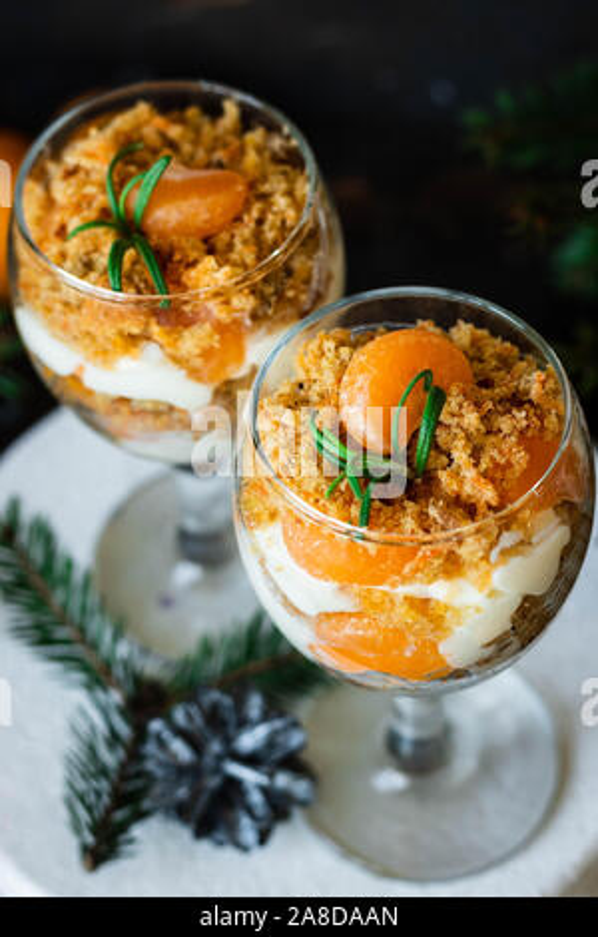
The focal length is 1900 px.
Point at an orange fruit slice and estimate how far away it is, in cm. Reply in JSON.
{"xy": [343, 555], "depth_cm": 42.8}
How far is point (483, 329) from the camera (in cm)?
47.1
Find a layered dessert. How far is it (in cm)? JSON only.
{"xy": [423, 529], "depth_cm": 42.8}
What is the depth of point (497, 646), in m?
0.450
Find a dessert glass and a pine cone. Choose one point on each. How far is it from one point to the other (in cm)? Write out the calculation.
Dessert glass: pixel (158, 389), depth ~ 49.4 cm
Pine cone: pixel (228, 766), depth ~ 52.8 cm
Gap across the image ~ 10.5 cm
Depth gap = 52.8 - 49.4 = 3.4 cm
Straight-line distance = sqrt(gap across the image**2 + depth gap**2) = sqrt(10.5**2 + 3.4**2) = 11.0 cm
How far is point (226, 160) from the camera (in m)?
0.517
